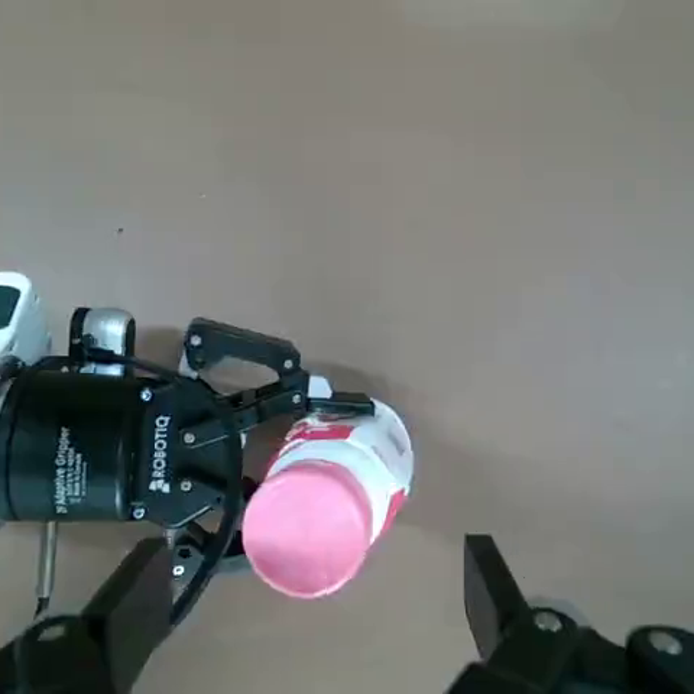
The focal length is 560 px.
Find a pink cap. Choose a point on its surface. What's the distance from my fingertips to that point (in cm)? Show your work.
Where the fingertips would meet: pixel (321, 545), depth ≈ 15.6 cm
Pink cap: pixel (307, 531), depth ≈ 18.7 cm
Ahead = object depth − fingertip depth = 18.7 − 15.6 = 3.1 cm
Right of the fingertips ≈ -0.6 cm
Down from the fingertips ≈ 0.6 cm
Distance = √(ahead² + right² + down²) = √(3.1² + (-0.6)² + 0.6²) = 3.2 cm
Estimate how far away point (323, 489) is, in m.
0.189
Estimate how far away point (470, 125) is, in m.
0.390
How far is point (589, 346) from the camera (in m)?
0.371
